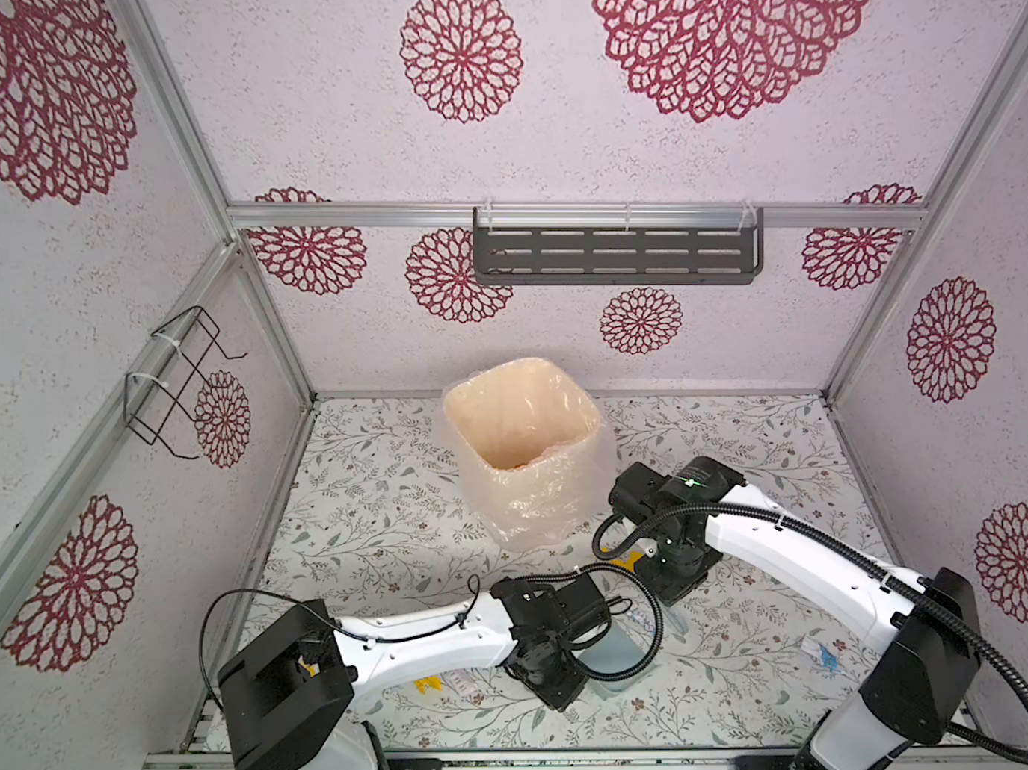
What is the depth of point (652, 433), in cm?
117.7
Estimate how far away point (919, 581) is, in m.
0.461
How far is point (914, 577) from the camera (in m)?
0.464
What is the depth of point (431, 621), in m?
0.523
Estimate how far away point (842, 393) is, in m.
1.255
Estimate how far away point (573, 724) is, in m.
0.816
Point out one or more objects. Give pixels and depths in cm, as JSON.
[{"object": "blue white scrap", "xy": [816, 649], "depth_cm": 86.9}]
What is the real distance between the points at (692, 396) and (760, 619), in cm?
51.0
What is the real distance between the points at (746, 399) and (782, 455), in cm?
16.2
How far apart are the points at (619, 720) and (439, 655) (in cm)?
42.4
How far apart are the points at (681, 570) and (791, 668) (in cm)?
35.6
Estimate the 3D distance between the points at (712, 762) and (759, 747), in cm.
7.3
